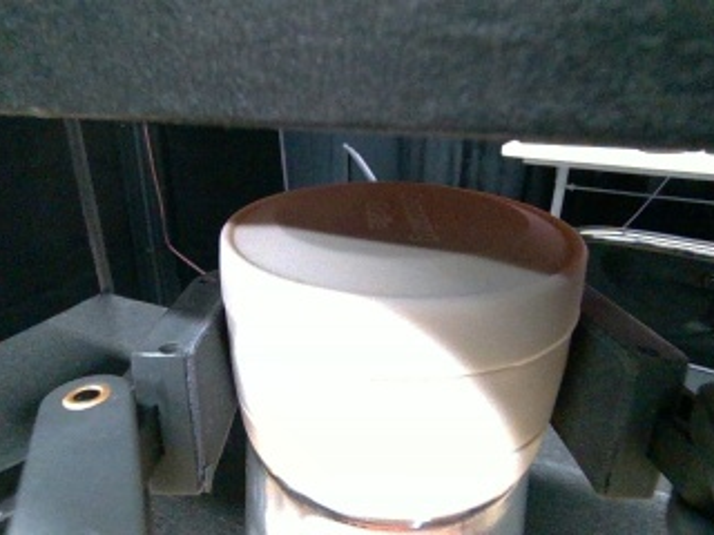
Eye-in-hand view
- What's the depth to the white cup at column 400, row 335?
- 62 millimeters.
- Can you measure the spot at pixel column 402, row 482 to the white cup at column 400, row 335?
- 24 millimeters.
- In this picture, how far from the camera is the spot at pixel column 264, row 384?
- 72 millimeters.
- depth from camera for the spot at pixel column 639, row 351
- 73 millimeters.
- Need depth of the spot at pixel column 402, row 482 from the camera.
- 71 millimeters.
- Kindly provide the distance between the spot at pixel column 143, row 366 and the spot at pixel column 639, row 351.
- 73 millimeters.
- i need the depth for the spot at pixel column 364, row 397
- 66 millimeters.
